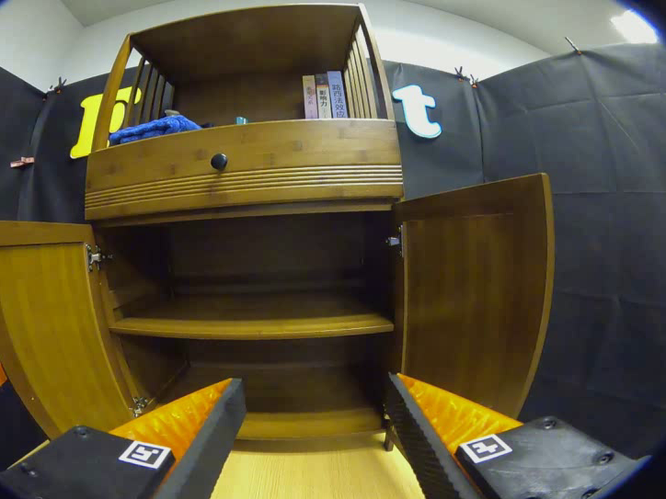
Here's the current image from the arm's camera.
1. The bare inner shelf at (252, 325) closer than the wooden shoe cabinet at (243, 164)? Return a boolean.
False
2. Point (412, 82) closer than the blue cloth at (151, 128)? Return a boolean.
False
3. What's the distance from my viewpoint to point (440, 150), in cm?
About 106.2 cm.
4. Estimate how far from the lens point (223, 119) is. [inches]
About 29.9 in.
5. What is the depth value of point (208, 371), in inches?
About 30.2 in.
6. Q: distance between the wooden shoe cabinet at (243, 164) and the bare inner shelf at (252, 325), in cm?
About 30.9 cm.
